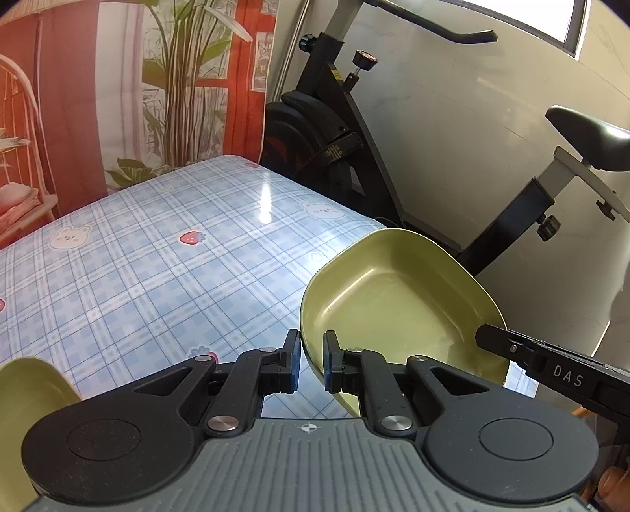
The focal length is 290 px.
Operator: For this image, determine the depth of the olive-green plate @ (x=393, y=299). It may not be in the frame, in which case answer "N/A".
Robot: 205 millimeters.
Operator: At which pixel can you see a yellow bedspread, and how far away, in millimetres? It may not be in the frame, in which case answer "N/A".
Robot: N/A
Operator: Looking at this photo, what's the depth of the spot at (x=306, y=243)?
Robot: 347 millimeters.
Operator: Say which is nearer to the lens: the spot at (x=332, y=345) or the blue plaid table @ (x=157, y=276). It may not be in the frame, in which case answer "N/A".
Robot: The spot at (x=332, y=345).
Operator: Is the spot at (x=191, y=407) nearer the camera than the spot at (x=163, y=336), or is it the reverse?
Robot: The spot at (x=191, y=407).
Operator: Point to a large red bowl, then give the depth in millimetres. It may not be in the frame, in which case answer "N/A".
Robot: N/A
